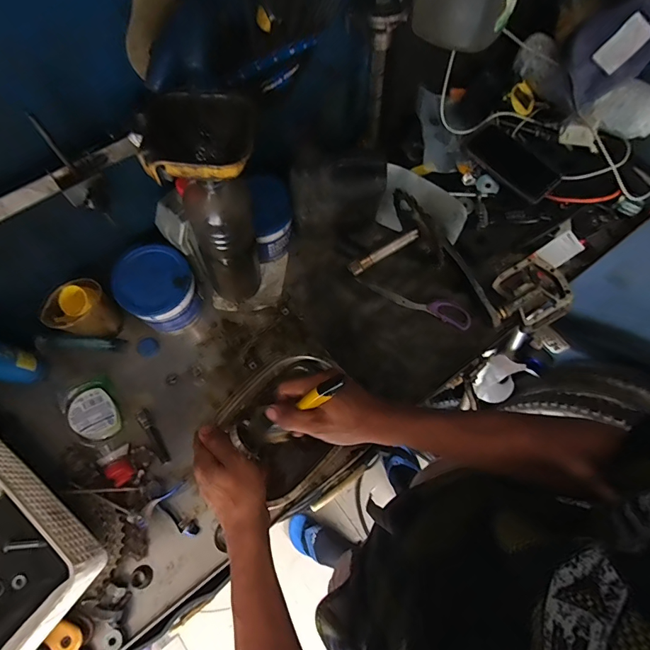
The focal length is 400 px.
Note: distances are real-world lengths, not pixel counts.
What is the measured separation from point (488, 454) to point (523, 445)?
0.112ft

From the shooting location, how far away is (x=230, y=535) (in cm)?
39.0

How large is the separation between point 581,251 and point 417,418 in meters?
0.437

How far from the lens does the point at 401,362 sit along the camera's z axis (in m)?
0.599

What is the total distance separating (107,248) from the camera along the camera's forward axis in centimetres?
52.7

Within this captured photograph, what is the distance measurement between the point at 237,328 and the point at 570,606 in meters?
0.513

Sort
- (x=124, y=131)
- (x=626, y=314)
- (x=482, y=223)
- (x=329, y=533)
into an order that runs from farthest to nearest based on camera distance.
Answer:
(x=329, y=533) → (x=626, y=314) → (x=482, y=223) → (x=124, y=131)

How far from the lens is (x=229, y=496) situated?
1.315 ft

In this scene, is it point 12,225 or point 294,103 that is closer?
point 12,225

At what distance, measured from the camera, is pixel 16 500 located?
42.1cm

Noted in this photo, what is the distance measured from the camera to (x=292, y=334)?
62.6 centimetres

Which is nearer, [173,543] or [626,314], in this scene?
[173,543]

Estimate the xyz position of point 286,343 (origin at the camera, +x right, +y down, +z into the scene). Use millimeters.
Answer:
(-60, 29, 621)

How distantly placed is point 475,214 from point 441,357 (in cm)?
23.5

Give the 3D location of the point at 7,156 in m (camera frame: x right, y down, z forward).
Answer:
(-0.340, -0.181, 0.426)

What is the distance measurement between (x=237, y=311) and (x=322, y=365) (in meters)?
0.164

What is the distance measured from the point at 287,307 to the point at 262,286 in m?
0.061

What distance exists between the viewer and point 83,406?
1.763 ft

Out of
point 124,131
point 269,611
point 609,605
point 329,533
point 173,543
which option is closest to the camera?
point 609,605

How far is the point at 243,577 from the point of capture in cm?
37.2

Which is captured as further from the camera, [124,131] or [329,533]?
[329,533]

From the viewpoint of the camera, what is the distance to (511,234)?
0.625m

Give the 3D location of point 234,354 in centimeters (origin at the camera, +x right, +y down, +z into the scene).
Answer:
(-14.0, 4.5, 61.4)
